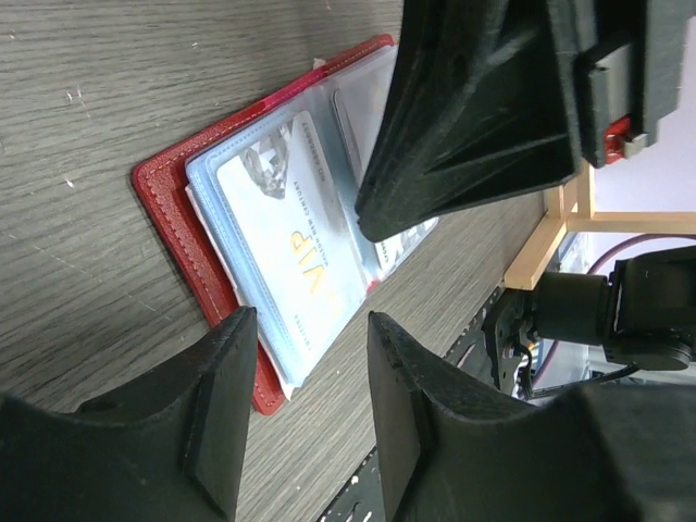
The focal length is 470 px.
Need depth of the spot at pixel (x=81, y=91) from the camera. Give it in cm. about 12.0 centimeters
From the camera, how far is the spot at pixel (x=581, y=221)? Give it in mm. about 478 millimeters
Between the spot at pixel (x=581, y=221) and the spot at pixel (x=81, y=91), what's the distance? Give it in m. about 0.468 meters
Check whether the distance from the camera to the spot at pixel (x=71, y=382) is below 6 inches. yes
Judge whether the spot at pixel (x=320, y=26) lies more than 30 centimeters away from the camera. no
